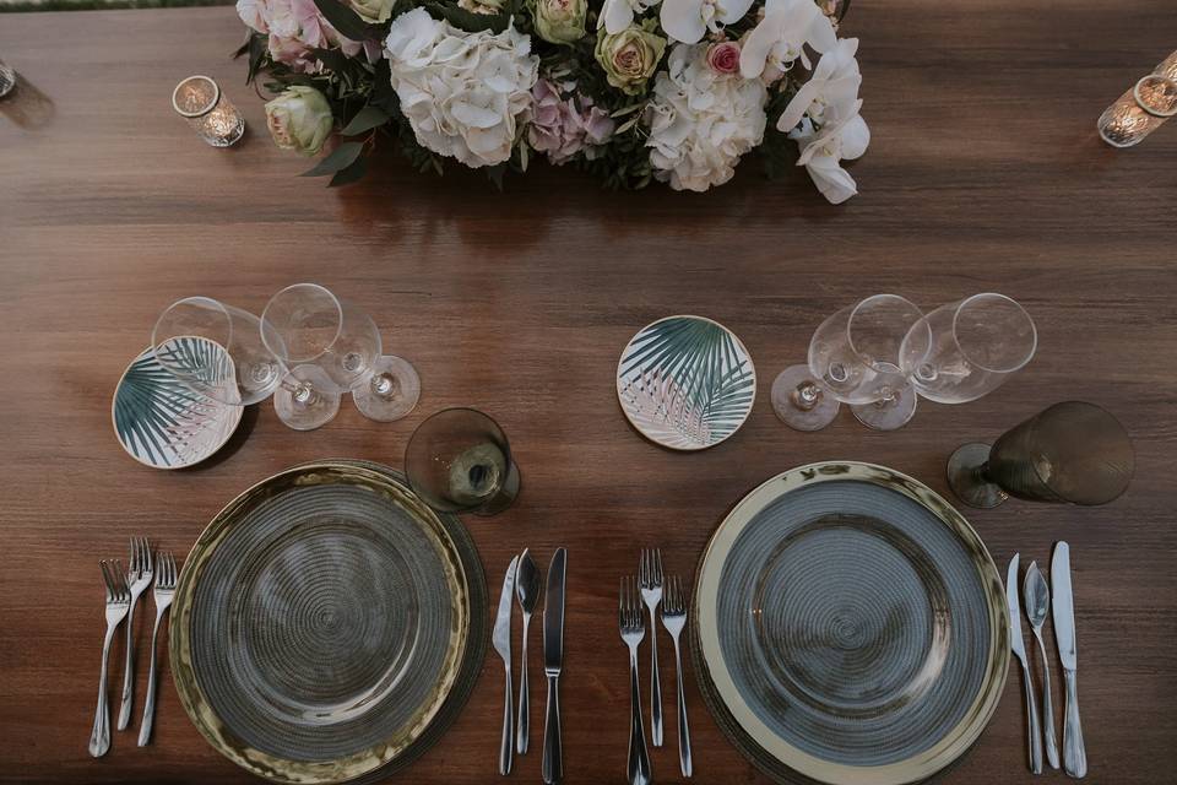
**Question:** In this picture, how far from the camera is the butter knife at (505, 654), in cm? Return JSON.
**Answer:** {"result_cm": 77.3}

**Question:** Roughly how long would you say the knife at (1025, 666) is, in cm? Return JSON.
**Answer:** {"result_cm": 20.9}

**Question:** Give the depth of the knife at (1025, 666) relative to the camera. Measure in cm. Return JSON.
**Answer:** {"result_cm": 76.8}

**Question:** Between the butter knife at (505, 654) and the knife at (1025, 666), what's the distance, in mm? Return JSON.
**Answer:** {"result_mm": 492}

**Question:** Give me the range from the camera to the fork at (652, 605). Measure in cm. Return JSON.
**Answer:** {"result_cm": 78.3}

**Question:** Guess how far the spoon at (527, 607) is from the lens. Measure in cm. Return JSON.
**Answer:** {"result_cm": 78.3}

